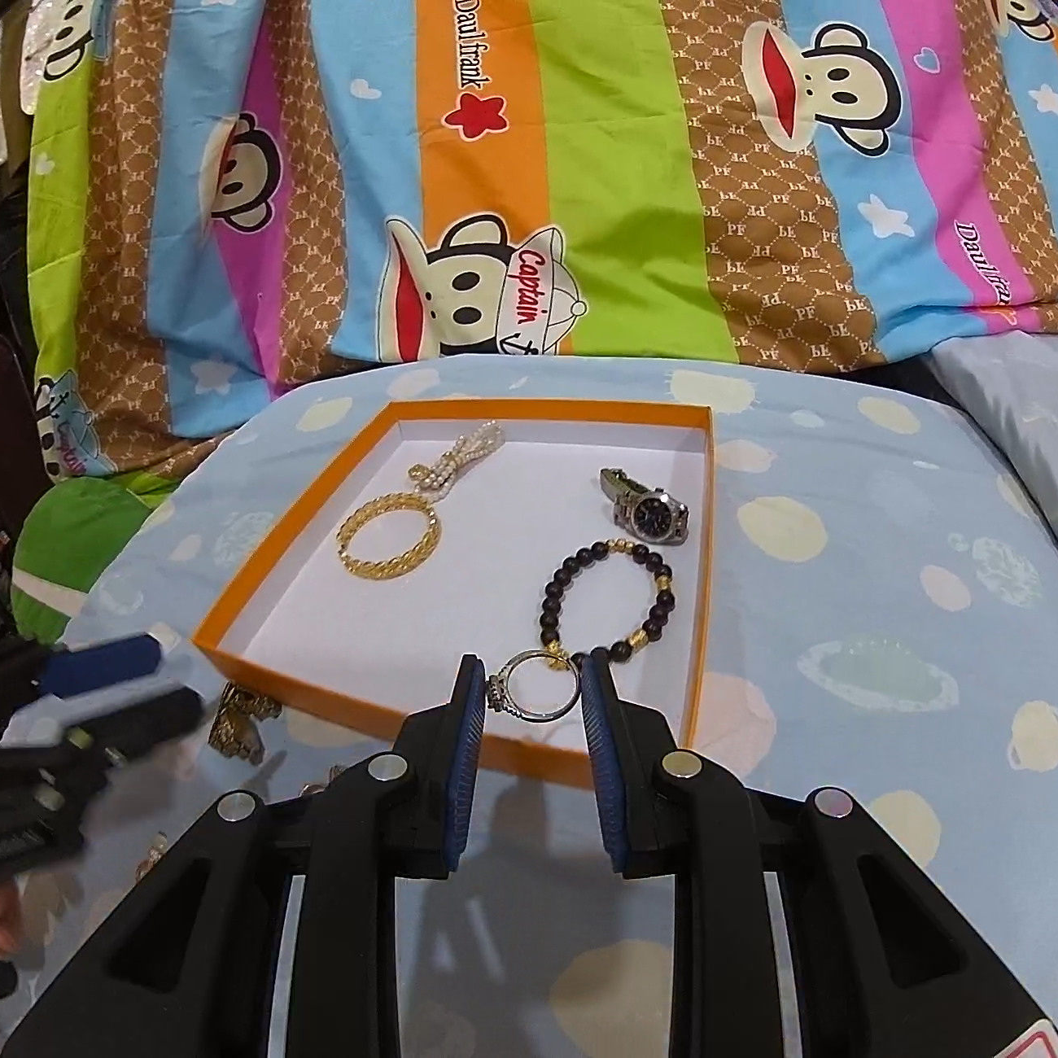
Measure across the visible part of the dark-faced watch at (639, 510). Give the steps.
Physical size ≈ 2.4 cm
Opposite edges: (629, 533), (651, 487)
Size in pixels = sqrt((651 - 629)^2 + (533 - 487)^2) = 51 px
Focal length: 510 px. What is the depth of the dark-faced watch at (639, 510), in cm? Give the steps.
Depth = focal length * physical size / size in pixels = 510 * 2.4 / 51 = 24.0 cm
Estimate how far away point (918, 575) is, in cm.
19.1
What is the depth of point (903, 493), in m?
0.23
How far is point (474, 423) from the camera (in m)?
0.31
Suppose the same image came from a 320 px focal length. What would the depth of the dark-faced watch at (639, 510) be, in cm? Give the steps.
Depth = focal length * physical size / size in pixels = 320 * 2.4 / 51 = 15.1 cm
